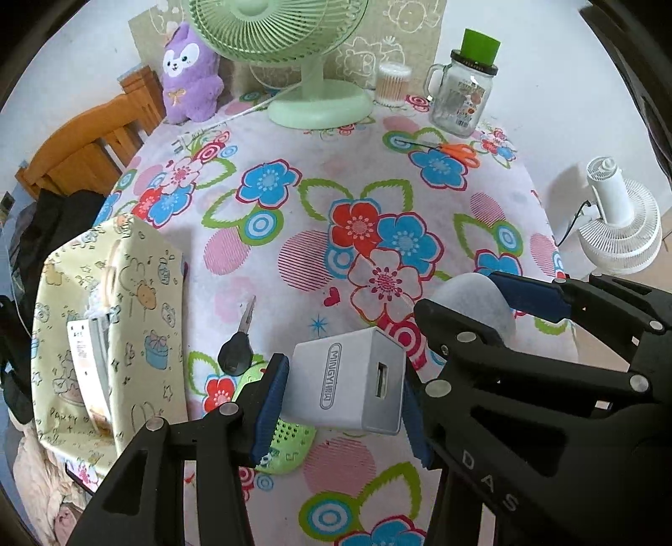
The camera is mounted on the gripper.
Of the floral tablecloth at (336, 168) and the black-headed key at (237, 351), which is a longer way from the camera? The floral tablecloth
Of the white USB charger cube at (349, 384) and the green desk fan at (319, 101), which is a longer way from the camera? The green desk fan
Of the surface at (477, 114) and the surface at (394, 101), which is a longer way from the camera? The surface at (394, 101)
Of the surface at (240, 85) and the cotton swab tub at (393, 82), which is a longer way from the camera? The surface at (240, 85)
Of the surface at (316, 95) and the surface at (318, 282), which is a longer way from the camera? The surface at (316, 95)
